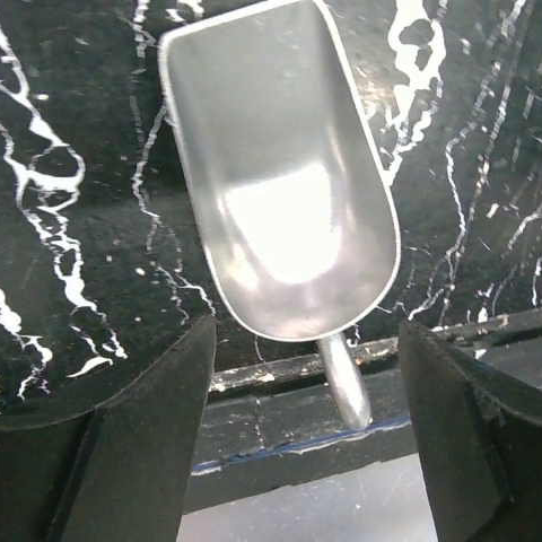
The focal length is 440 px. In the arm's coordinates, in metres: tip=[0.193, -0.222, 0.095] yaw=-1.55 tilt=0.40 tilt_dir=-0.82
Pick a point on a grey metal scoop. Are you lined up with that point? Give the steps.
Grey metal scoop: at (290, 197)
Going straight down, the gripper lands at: (260, 226)
Error right in the image ≈ 0.015 m
Error up in the image ≈ 0.013 m
Image right, in the arm's axes = (cos(yaw), sin(yaw)) = (cos(-1.55), sin(-1.55)) = (0.021, -1.000)
Image up, in the arm's axes = (-sin(yaw), cos(yaw)) = (1.000, 0.021)
Move = error right × image right + error up × image up = 0.015 × (0.021, -1.000) + 0.013 × (1.000, 0.021) = (0.013, -0.015) m
New position = tip + move = (0.193, -0.222) + (0.013, -0.015) = (0.206, -0.237) m
Distance to move = √(0.013² + (-0.015)²) = 0.01985 m
Lined up (within 0.02 m)? 0.01985 < 0.02, so yes
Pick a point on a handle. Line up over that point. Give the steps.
Handle: at (343, 373)
Going straight down, the gripper lands at: (260, 226)
Error right in the image ≈ 0.034 m
Error up in the image ≈ -0.078 m
Image right, in the arm's axes = (cos(yaw), sin(yaw)) = (cos(-1.55), sin(-1.55)) = (0.021, -1.000)
Image up, in the arm's axes = (-sin(yaw), cos(yaw)) = (1.000, 0.021)
Move = error right × image right + error up × image up = 0.034 × (0.021, -1.000) + (-0.078) × (1.000, 0.021) = (-0.077, -0.036) m
New position = tip + move = (0.193, -0.222) + (-0.077, -0.036) = (0.116, -0.258) m
Distance to move = √((-0.077)² + (-0.036)²) = 0.085 m
Lined up before moving (within 0.02 m)? 0.085 ≥ 0.02, so no
